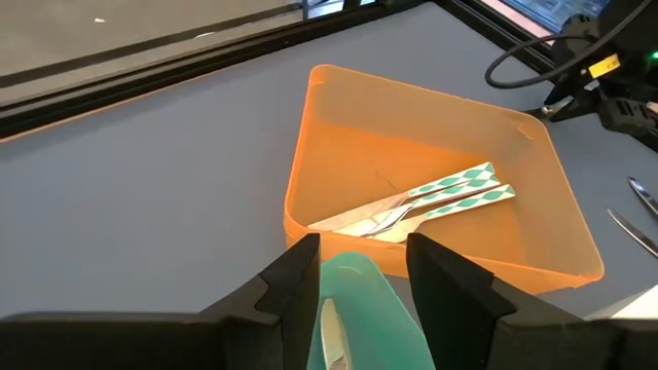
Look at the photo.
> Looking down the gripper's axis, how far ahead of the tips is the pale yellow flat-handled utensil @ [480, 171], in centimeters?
26.0 centimeters.
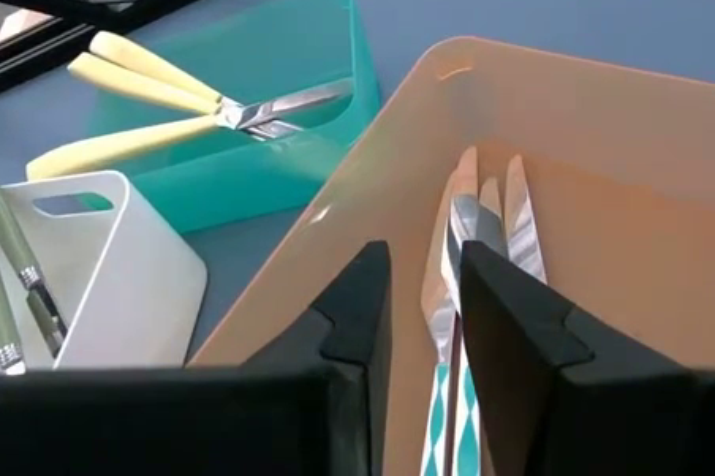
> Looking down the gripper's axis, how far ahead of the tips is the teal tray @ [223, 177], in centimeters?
17.8 centimeters.
